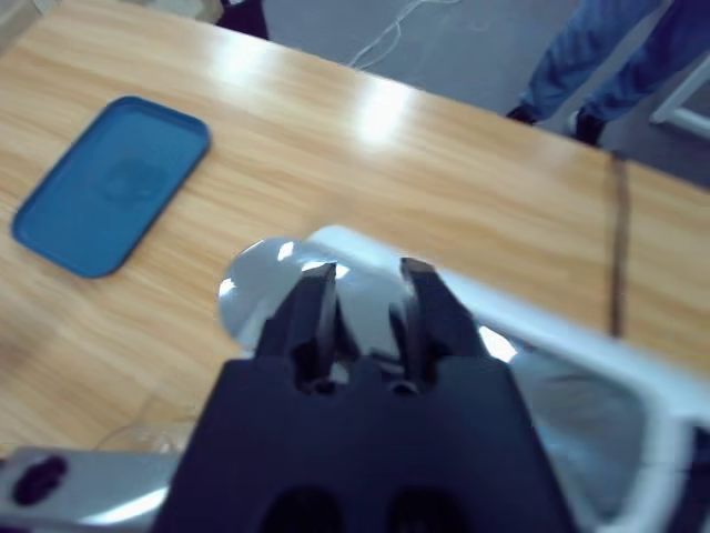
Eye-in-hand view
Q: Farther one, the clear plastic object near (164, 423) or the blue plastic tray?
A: blue plastic tray
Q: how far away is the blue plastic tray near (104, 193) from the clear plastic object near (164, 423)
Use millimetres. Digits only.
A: 286
